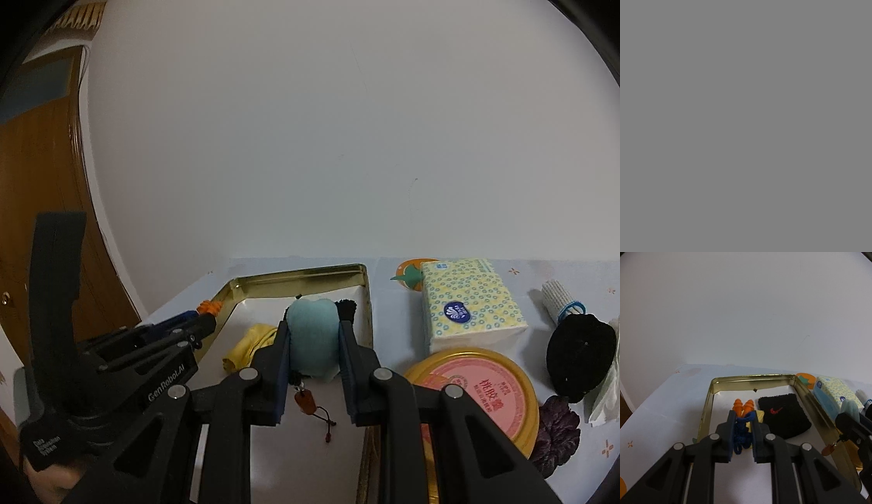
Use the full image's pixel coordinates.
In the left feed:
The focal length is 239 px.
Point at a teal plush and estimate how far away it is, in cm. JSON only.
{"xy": [312, 333], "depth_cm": 11.2}
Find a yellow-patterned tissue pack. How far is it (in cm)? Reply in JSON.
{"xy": [469, 310], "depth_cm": 16.2}
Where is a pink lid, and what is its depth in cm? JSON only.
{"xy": [477, 391], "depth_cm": 9.9}
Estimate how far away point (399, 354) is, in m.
0.207
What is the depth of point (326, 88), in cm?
29.0
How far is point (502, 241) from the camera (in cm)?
28.3
